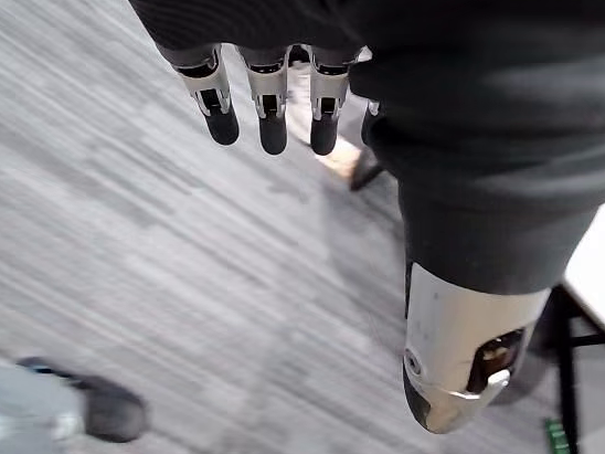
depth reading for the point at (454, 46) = 0.047 metres
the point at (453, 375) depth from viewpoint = 0.083 metres
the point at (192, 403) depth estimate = 0.569 metres
